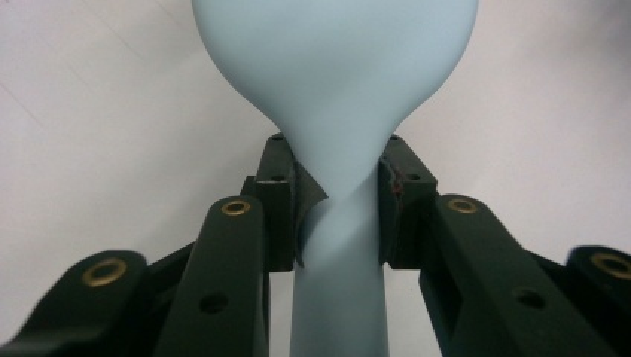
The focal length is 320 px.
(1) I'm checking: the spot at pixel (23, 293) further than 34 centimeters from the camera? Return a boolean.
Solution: False
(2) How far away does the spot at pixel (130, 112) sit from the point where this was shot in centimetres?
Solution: 16.9 centimeters
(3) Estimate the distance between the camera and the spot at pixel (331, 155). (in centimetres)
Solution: 8.3 centimeters
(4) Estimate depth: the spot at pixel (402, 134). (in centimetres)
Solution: 18.7 centimeters
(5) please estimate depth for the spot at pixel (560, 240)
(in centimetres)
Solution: 18.2 centimeters
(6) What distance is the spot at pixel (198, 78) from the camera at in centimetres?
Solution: 17.9 centimeters
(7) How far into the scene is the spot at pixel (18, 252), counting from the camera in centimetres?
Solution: 14.4 centimeters
